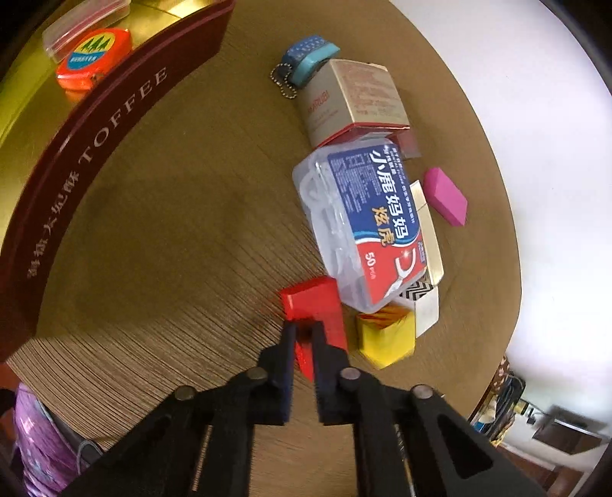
distance from camera to the spot at pixel x=496, y=223?
Answer:
24.2cm
I'd like the distance from the camera to the spot at pixel x=251, y=232.
Answer:
11.5cm
what is distance of the spot at pixel x=371, y=233 to the camera
Answer:
11.3cm
Estimate the distance between the camera and the spot at pixel x=221, y=281.
Answer:
11.1cm
Work out how far the spot at pixel x=167, y=316 is from the camera's viewpoint.
Answer:
10.0cm
i need the depth for the spot at pixel x=202, y=369
Answer:
10.9cm
Depth estimate for the spot at pixel x=344, y=173, please.
Answer:
10.6cm
